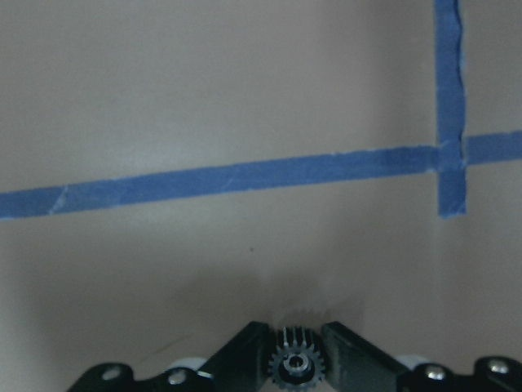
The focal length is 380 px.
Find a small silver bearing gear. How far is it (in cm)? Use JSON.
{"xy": [296, 365], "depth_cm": 13.9}
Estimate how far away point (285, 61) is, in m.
0.12
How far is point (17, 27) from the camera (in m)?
0.12
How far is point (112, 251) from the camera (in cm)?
13.9
